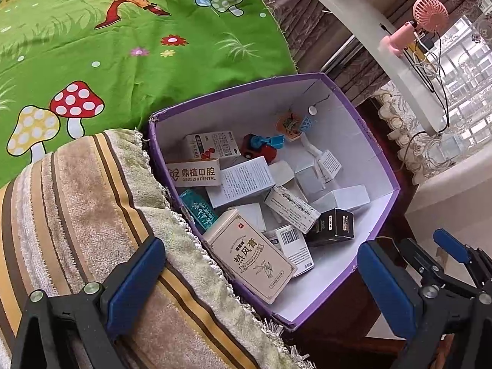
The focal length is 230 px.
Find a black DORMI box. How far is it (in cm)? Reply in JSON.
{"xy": [334, 225], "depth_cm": 28.4}
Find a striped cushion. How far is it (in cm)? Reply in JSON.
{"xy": [78, 210], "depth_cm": 9.1}
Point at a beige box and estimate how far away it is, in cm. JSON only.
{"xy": [244, 251], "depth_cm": 21.9}
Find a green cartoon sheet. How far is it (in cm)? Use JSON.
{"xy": [93, 26], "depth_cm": 20.6}
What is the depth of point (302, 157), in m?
0.42
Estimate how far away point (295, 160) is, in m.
0.41
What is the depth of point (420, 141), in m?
1.27
